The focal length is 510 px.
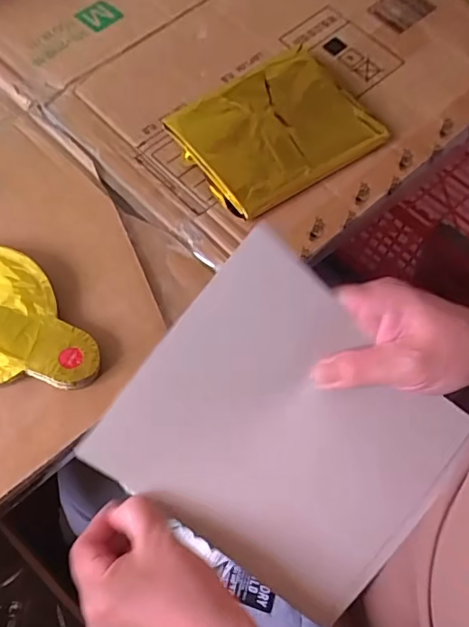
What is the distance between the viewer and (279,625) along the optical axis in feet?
1.224

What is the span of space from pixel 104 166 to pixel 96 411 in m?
0.210

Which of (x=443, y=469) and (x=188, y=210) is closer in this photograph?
(x=443, y=469)

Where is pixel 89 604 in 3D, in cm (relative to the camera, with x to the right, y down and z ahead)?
(-8.1, 16.4, 25.0)

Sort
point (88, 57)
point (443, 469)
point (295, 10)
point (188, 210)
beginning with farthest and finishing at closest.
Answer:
point (295, 10), point (88, 57), point (188, 210), point (443, 469)

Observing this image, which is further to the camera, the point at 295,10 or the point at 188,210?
the point at 295,10

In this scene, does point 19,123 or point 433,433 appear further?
point 19,123

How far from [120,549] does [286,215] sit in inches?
11.01

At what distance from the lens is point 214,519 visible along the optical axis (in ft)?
1.014

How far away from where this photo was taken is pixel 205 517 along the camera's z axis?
30.8 cm

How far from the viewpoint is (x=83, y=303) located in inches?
14.24

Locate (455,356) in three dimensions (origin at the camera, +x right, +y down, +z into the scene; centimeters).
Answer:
(12.1, 3.1, 31.6)

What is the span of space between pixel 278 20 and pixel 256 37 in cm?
3.2

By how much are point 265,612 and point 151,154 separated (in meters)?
0.383

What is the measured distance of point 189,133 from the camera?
44.8 cm

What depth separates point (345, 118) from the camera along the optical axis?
1.600ft

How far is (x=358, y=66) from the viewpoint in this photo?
543 mm

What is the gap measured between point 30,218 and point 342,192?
9.65 inches

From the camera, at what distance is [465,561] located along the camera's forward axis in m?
0.251

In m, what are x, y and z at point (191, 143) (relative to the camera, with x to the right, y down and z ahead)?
(-0.040, -0.121, 0.443)

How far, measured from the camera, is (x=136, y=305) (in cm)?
37.0

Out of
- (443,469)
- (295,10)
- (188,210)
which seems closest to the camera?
(443,469)

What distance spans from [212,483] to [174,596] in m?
0.077
